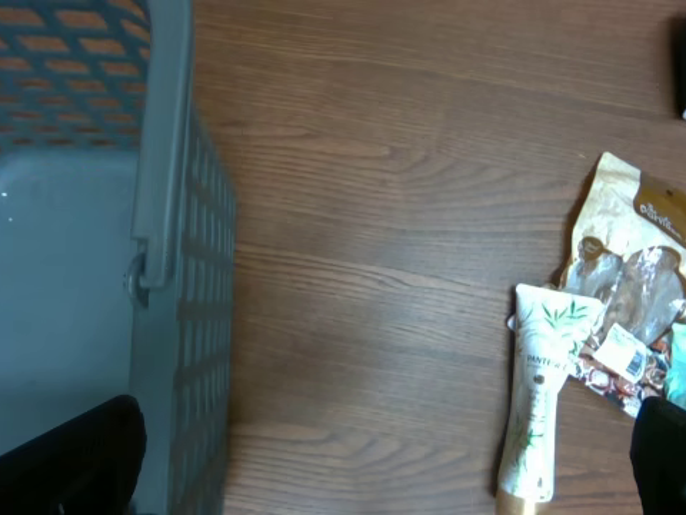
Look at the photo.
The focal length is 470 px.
* **the basket at (79,205) L/R:** left
* **the white barcode label at (622,352) lateral position vs fingertips:** 9.1 inches right
* **the tube at (558,315) offset from gripper (L/R):** 6.6 inches right
